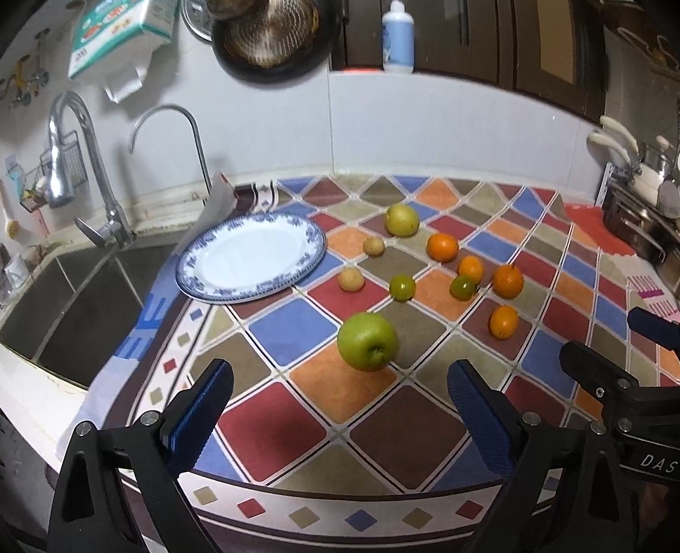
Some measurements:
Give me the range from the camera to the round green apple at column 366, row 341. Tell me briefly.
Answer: Roughly 20 centimeters.
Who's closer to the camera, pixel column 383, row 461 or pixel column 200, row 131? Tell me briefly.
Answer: I'd say pixel column 383, row 461.
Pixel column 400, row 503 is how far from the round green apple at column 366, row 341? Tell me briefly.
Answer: roughly 13 centimeters
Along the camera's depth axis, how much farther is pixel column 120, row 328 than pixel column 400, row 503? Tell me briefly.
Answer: I'd say 16 centimeters.
